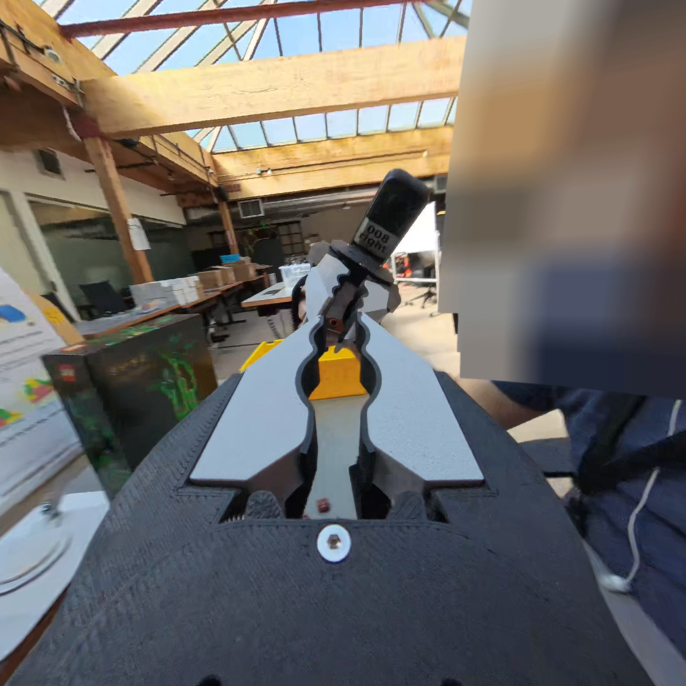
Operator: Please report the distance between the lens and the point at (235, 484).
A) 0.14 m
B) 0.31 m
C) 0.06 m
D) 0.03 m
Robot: C
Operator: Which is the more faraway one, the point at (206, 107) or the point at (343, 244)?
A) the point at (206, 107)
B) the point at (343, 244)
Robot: A
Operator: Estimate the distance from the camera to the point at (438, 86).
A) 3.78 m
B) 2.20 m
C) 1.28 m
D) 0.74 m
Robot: A
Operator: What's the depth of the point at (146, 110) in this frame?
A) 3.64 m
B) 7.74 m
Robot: A
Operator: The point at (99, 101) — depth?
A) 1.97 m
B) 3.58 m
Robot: B
